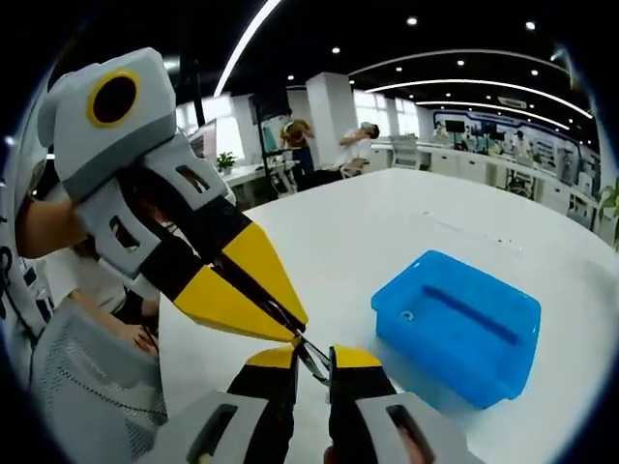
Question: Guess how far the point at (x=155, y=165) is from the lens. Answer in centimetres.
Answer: Roughly 7.8 centimetres from the viewpoint.

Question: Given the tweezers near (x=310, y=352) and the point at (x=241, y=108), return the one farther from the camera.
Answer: That's the point at (x=241, y=108).

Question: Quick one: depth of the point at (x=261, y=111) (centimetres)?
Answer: 161.1 centimetres, roughly.

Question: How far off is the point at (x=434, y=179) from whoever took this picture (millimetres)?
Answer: That's 733 millimetres.

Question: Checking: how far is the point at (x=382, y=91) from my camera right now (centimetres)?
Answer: 414.8 centimetres or so.

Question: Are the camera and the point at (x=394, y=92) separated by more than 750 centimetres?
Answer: No

